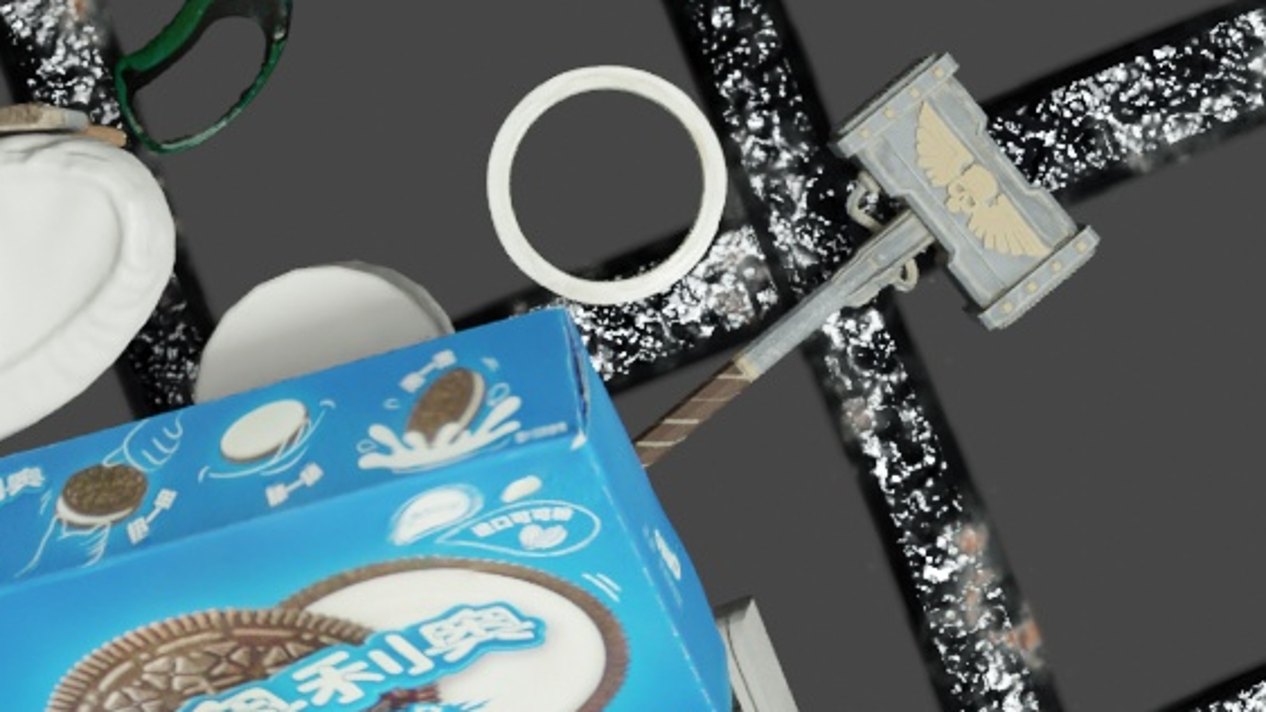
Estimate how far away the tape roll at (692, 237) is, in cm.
80.8
